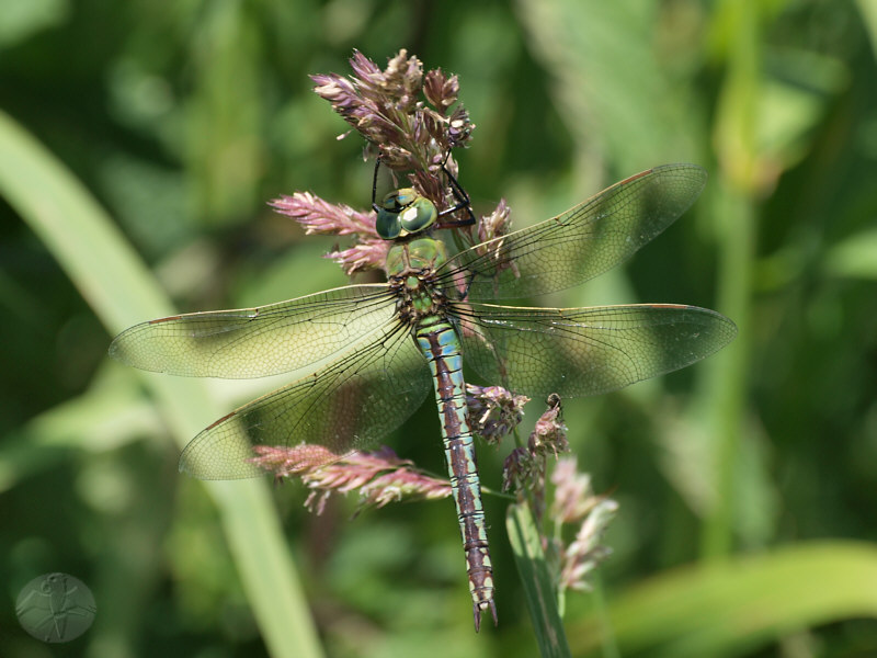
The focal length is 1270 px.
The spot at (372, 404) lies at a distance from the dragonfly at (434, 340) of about 1.5 centimeters.
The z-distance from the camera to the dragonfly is 21.5 centimeters.
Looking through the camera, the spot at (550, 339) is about 21.2 centimeters away.
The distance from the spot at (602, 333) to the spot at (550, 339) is 0.9 centimeters.
